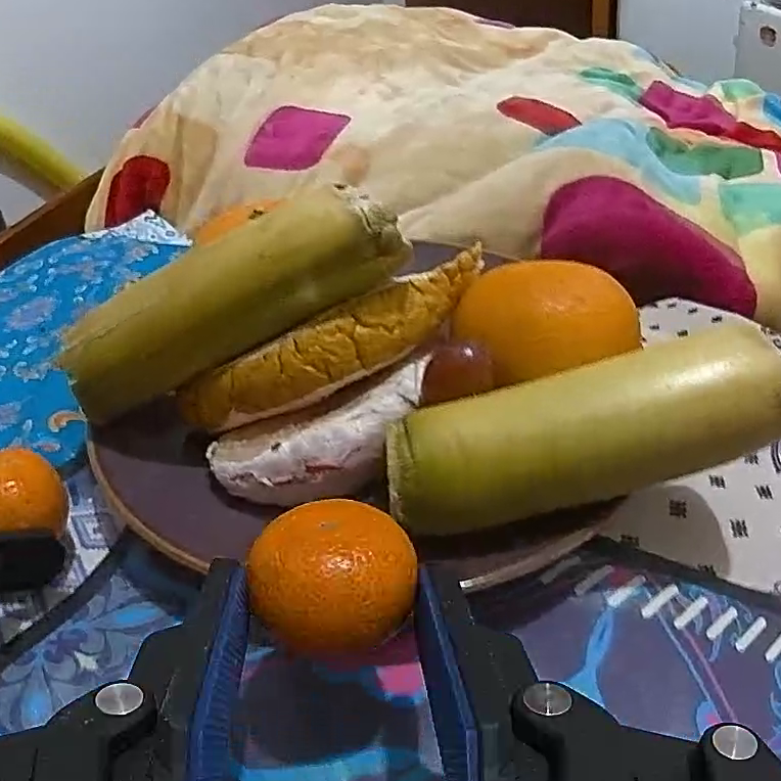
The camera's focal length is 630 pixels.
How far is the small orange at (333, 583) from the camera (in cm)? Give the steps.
True span ≈ 2.9 cm
Opposite edges: (323, 499), (342, 654)
Apparent span = √((342 − 323)² + (654 − 499)²) = 156 px
Depth = focal length × true span / apparent span = 630 × 2.9 / 156 = 11.7 cm
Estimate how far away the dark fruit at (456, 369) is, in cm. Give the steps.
True span ≈ 2.0 cm
Opposite edges: (423, 376), (491, 363)
Apparent span = √((491 − 423)² + (376 − 363)²) = 69 px
Depth = focal length × true span / apparent span = 630 × 2.0 / 69 = 18.3 cm
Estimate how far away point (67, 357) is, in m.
0.18
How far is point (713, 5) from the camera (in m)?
1.25
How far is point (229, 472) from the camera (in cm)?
18.2
